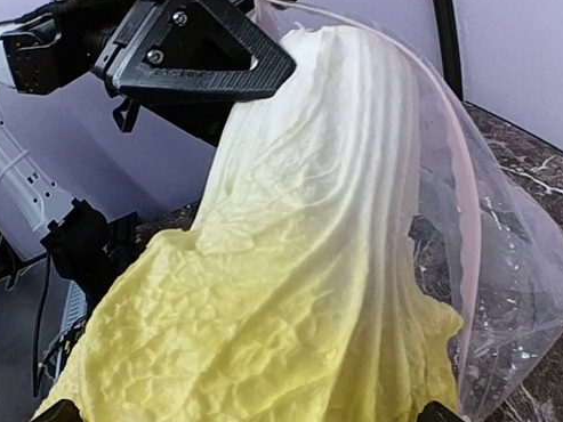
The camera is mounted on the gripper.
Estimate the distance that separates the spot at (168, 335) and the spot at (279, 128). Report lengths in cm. Roughly 7.3 centimetres
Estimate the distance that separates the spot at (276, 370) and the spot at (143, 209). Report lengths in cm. Roughly 70.1 centimetres
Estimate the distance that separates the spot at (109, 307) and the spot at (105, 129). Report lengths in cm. Roughly 62.3 centimetres
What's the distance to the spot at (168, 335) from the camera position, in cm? Roughly 8.2 centimetres
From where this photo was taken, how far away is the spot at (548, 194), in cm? Roughly 46.3 centimetres
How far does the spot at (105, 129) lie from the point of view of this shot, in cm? Roughly 62.9 centimetres
